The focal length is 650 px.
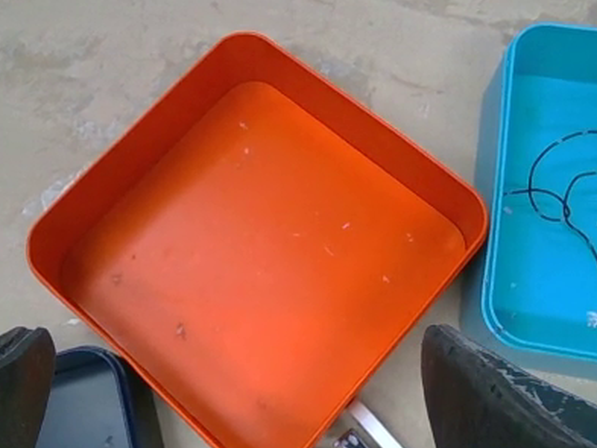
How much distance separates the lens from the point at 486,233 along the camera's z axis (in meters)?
0.332

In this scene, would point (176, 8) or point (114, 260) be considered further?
point (176, 8)

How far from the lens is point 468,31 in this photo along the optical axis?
43.8 cm

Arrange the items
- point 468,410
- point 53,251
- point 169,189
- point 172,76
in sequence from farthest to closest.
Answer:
point 172,76 > point 169,189 > point 53,251 > point 468,410

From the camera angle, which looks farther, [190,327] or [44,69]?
[44,69]

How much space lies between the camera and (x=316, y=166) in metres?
0.407

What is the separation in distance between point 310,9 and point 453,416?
369 millimetres

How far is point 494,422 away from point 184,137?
33.9cm

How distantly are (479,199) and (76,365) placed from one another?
0.239 metres

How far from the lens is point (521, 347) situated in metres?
0.319

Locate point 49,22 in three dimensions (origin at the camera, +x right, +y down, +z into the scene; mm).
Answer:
(-174, -141, 447)

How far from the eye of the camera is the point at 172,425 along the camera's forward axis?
0.361 meters

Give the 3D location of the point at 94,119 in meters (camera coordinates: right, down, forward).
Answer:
(-0.134, -0.069, 0.423)

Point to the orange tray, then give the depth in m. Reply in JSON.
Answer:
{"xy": [114, 164], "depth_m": 0.363}

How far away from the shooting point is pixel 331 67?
0.431 metres

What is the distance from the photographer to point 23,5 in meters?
0.453

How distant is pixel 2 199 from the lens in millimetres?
406

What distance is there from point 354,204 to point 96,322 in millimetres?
169
